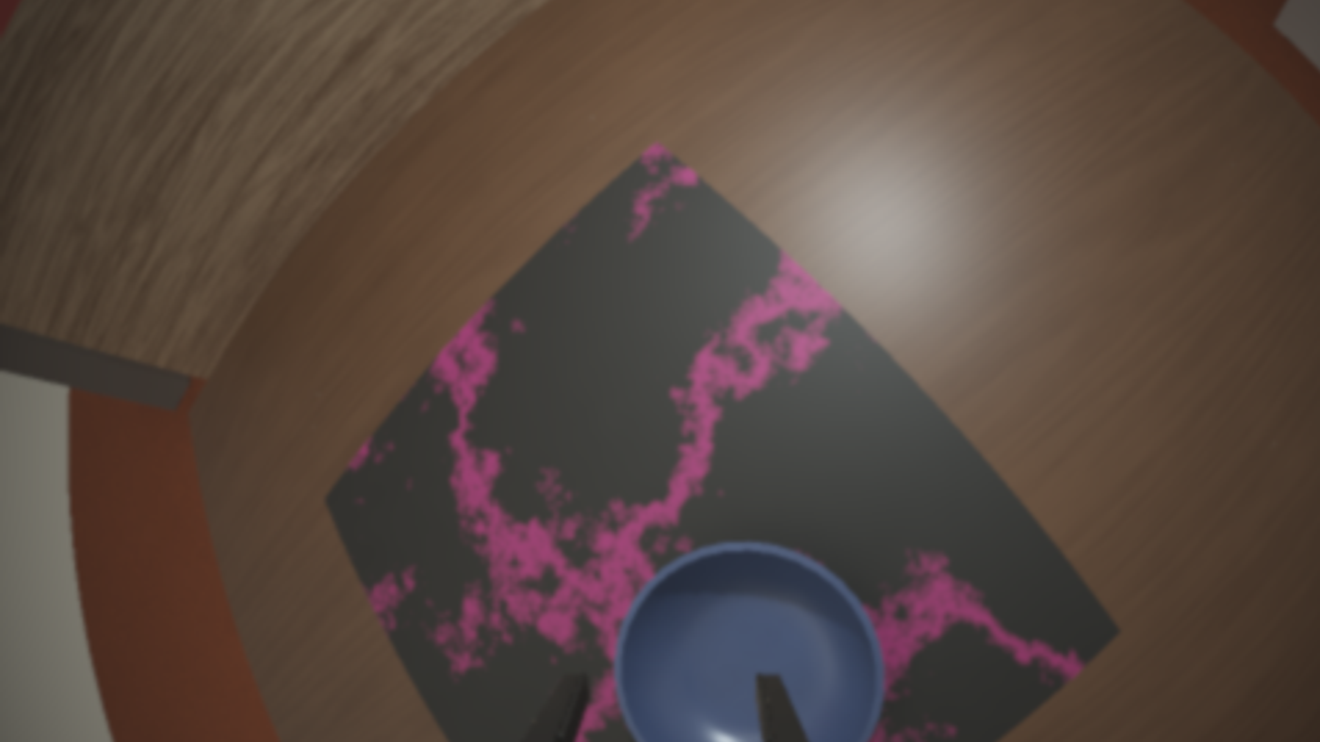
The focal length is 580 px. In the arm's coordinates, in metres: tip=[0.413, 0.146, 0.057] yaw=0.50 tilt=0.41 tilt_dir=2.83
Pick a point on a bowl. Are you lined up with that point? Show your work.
Bowl: at (718, 652)
Going straight down, the gripper lands at: (742, 635)
Offset right in the image ≈ -0.011 m
Offset up in the image ≈ -0.007 m
Image right, in the arm's axes = (cos(yaw), sin(yaw)) = (cos(0.50), sin(0.50)) = (0.878, 0.479)
Image up, in the arm's axes = (-sin(yaw), cos(yaw)) = (-0.479, 0.878)
Move = offset right · image right + offset up · image up = -0.011 · (0.878, 0.479) + (-0.007) · (-0.479, 0.878) = (-0.006, -0.011) m
Goal = tip + move = (0.413, 0.146) + (-0.006, -0.011) = (0.407, 0.135) m
Length of the move = √((-0.006)² + (-0.011)²) = 0.013 m
Lined up (within 0.02 m)? 0.013 < 0.02, so yes
